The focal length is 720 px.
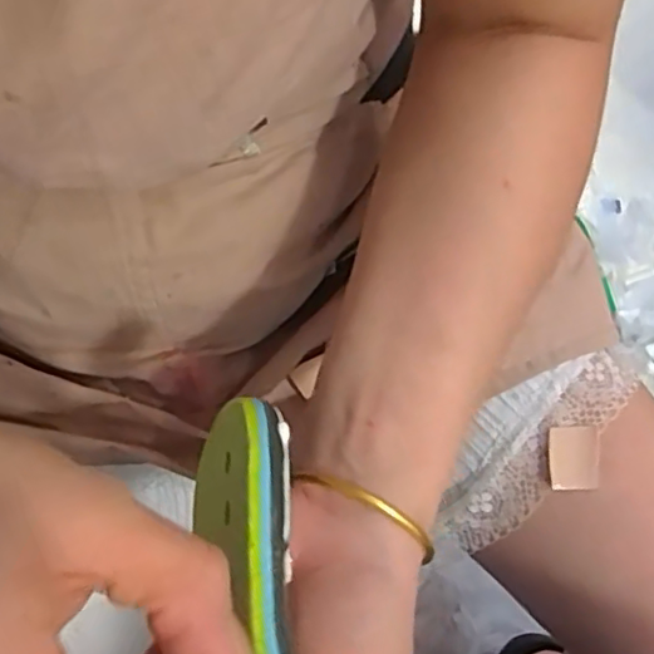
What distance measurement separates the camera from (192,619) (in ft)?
0.54

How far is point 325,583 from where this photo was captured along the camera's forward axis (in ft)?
0.66

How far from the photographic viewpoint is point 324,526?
0.21 m

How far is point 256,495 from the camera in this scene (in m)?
0.20

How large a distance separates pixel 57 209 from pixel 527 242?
0.19 meters

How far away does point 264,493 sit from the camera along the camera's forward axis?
19.6 cm

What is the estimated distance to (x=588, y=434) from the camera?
0.33 metres

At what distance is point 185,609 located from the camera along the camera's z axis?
0.16m

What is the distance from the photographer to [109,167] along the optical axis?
228 mm

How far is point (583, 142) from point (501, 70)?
0.04 m

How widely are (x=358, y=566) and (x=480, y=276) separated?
0.10 meters

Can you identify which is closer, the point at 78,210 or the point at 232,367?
the point at 78,210

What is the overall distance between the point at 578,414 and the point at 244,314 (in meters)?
0.17

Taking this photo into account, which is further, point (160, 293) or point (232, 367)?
point (232, 367)

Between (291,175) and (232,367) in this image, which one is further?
(232,367)

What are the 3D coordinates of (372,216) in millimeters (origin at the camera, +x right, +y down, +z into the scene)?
(18, -40, 276)

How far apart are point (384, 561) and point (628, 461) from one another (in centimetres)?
16.4

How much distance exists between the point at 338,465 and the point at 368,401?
2.4cm

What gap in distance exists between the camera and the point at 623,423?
32.6 cm

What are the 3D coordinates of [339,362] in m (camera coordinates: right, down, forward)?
(0.005, 0.013, 0.249)

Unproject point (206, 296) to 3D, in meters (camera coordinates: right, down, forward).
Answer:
(-0.053, -0.011, 0.338)
